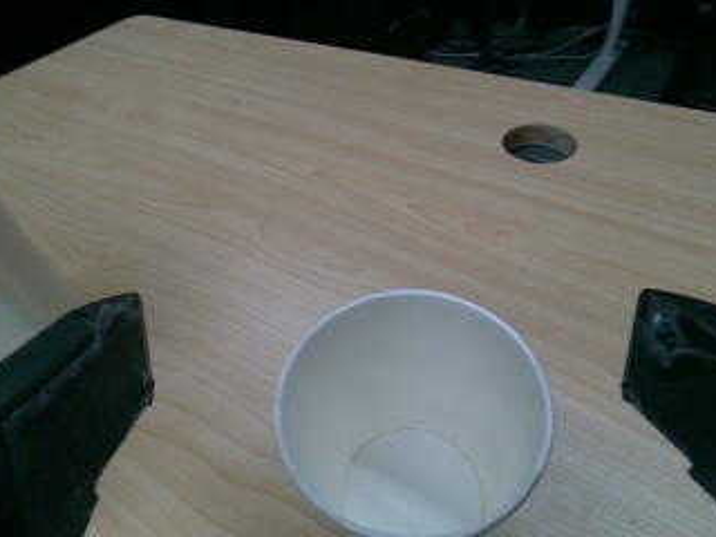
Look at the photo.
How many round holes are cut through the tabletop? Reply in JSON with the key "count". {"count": 1}
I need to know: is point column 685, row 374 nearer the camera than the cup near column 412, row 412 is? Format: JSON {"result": true}
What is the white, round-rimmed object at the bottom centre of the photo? A paper cup
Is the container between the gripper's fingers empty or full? Empty
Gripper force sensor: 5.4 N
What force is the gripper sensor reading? 5.4 N
